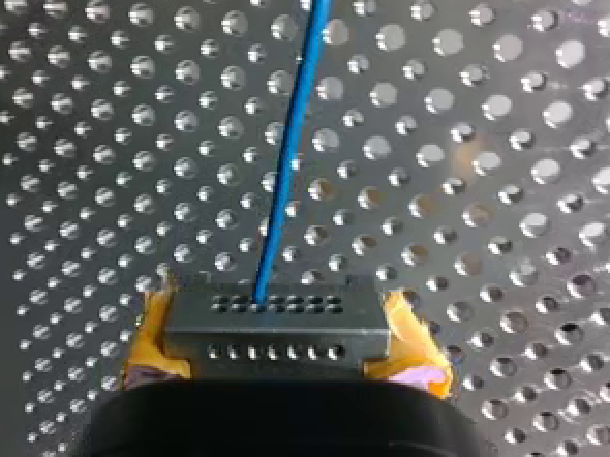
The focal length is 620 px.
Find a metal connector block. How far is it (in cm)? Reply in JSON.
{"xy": [302, 338], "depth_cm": 11.8}
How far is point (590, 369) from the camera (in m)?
0.240
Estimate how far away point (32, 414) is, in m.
0.344
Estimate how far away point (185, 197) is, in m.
0.271
